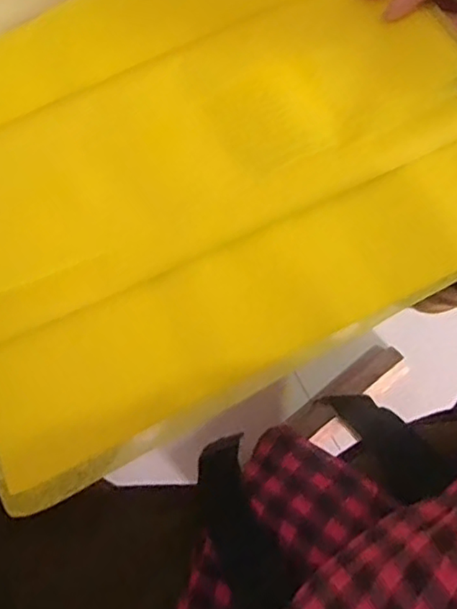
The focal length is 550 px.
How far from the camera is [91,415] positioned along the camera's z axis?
0.341m

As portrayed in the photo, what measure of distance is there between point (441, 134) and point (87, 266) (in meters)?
0.228

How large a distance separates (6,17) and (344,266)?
11.92 inches

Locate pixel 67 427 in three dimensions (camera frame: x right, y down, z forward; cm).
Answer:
(-9.6, 6.8, 33.9)

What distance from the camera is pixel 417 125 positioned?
32.3 centimetres

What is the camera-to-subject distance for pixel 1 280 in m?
0.321

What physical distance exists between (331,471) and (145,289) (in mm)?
146

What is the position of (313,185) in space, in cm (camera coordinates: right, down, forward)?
(5.1, -7.4, 33.0)

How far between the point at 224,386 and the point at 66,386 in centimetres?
9.4

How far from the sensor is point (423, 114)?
0.321m

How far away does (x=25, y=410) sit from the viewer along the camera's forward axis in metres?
0.336

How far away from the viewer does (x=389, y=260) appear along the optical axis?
34.6cm

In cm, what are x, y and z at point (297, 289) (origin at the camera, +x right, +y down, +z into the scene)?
(4.1, -1.2, 34.2)

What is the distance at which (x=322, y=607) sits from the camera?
0.254 m

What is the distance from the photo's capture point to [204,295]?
339 mm

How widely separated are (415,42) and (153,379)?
0.845 feet

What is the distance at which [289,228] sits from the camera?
33.5 centimetres

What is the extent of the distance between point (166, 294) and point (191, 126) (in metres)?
0.104
